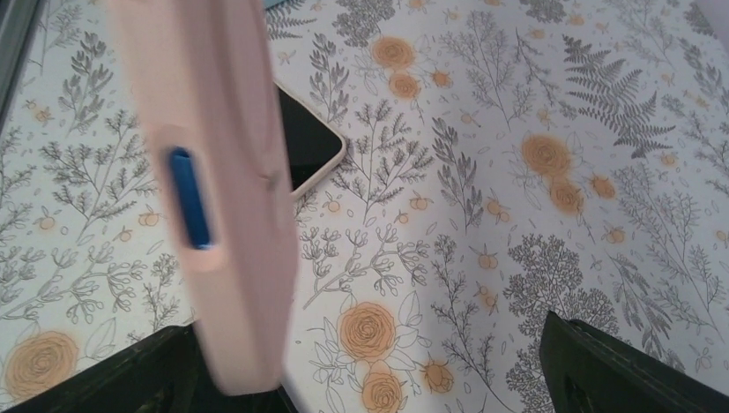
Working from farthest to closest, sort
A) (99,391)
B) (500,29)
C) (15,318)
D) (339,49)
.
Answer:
(500,29)
(339,49)
(15,318)
(99,391)

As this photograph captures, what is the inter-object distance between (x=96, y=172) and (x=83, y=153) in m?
0.021

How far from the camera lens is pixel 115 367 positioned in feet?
0.233

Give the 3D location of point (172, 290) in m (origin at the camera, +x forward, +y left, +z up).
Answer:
(0.258, 0.131, -0.058)

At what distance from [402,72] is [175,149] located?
0.326 m

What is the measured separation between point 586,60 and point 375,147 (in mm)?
256

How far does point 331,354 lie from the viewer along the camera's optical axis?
25.2 cm

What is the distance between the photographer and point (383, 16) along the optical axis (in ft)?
1.270

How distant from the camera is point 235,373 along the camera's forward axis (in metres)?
0.081

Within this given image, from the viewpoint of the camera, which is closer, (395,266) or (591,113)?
(395,266)

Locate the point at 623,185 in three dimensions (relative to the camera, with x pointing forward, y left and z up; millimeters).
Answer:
(331, -231, 18)

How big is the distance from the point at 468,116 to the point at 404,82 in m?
0.068

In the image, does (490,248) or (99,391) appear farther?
(490,248)

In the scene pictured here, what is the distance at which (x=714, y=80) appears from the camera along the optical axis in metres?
0.399

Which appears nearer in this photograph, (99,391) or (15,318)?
(99,391)

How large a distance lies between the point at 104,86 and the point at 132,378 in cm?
33.1

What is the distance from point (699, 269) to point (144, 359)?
395mm

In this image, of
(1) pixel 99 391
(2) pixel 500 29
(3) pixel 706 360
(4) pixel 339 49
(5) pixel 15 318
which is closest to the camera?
(1) pixel 99 391

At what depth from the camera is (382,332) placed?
0.261m

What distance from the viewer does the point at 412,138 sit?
32.9cm

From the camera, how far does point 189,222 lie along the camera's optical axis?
0.067m

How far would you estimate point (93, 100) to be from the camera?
313 millimetres

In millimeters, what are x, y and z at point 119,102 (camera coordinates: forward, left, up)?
(314, 203, 86)
